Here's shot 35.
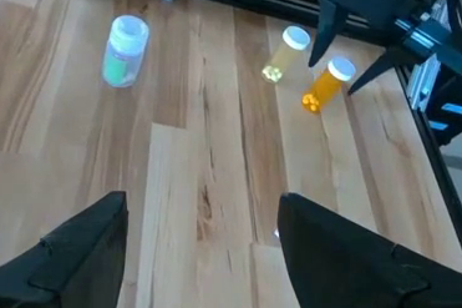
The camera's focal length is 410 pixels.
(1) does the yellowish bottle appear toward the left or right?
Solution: Right.
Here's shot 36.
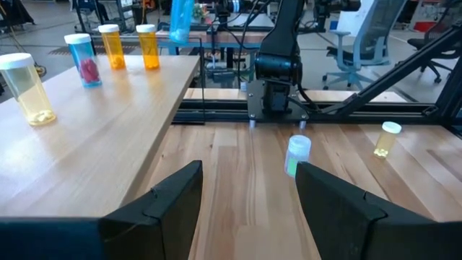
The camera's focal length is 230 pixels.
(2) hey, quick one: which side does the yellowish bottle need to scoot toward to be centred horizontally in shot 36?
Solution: Right.
